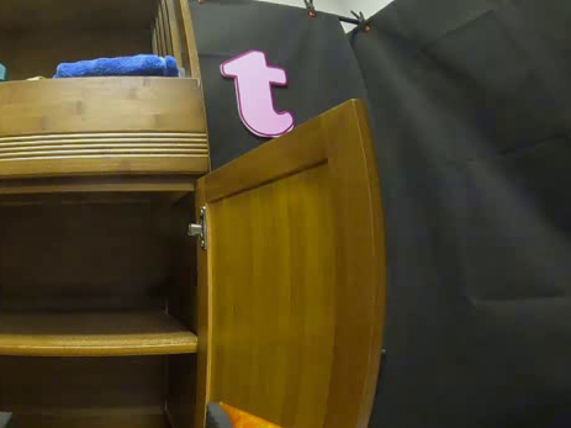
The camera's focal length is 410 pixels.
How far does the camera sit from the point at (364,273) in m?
0.229 metres

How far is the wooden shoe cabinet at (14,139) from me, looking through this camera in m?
0.369 metres

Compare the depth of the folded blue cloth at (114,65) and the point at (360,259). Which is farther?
the folded blue cloth at (114,65)

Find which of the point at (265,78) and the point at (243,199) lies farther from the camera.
the point at (265,78)

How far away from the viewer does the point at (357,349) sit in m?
0.228 metres

